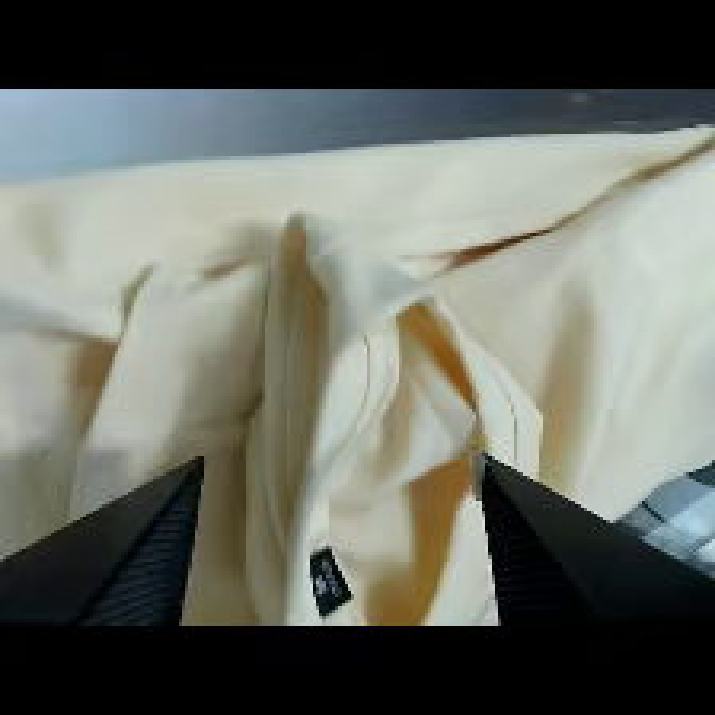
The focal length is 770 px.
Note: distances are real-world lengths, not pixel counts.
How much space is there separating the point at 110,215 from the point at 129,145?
26 millimetres

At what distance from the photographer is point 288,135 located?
0.23 m

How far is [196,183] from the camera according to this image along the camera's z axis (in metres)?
0.20

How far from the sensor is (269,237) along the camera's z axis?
214 millimetres

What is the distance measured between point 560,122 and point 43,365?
0.20m

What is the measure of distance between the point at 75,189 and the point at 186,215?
2.9cm

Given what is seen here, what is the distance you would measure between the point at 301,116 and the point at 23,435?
12.4cm

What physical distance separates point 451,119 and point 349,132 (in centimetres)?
4.1

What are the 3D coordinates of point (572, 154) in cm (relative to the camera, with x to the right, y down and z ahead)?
(8.1, -7.3, 25.8)

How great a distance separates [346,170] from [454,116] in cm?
6.5

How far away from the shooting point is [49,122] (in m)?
0.20

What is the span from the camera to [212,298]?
20.4 cm

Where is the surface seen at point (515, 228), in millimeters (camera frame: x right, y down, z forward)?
(59, -46, 248)

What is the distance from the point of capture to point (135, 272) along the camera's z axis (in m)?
0.20

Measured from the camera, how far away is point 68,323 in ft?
0.63

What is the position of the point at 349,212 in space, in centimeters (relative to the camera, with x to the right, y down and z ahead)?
(0.5, -4.6, 22.3)

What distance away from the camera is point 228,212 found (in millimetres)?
209

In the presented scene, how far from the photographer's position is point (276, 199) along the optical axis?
0.21 meters
